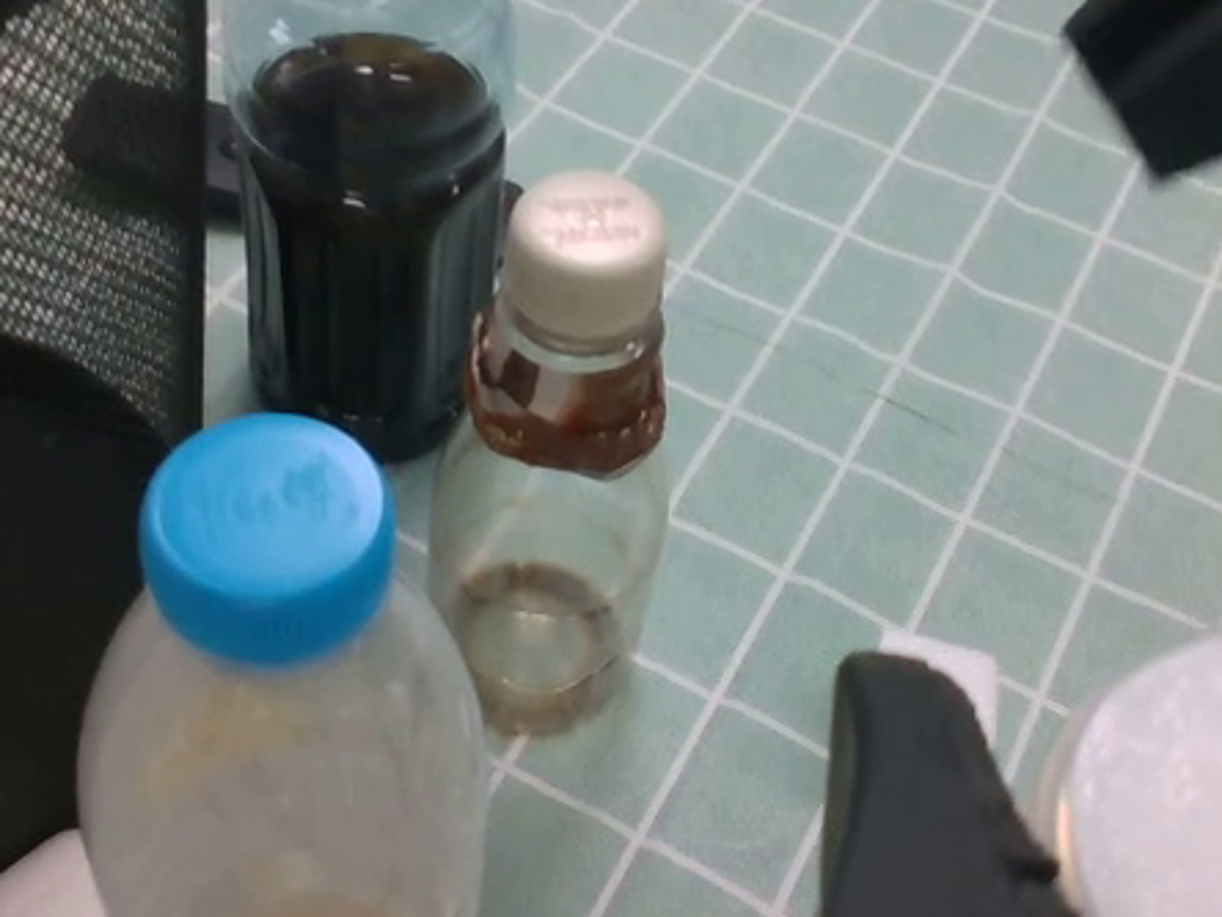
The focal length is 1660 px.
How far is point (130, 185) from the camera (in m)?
0.307
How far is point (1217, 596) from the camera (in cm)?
47.6
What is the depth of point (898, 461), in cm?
49.5
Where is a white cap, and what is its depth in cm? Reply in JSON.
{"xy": [582, 276], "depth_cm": 31.6}
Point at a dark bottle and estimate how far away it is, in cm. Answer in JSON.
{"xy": [372, 133], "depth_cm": 39.0}
